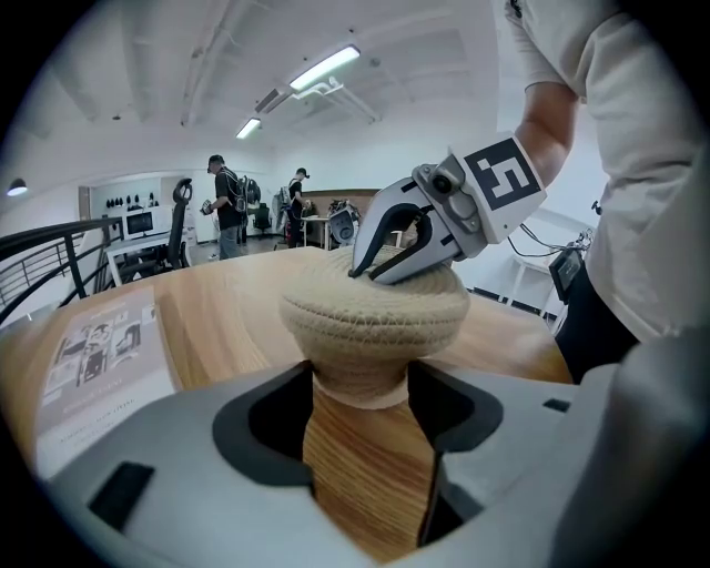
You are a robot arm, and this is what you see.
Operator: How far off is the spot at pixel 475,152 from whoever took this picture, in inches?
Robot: 3.8
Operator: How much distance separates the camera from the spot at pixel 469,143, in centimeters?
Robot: 9.8
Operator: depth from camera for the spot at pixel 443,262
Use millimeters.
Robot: 148
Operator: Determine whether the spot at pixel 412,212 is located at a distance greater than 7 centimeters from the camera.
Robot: yep
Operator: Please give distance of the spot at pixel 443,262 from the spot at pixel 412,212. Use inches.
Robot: 2.2
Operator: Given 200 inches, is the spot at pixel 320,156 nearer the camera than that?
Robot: yep
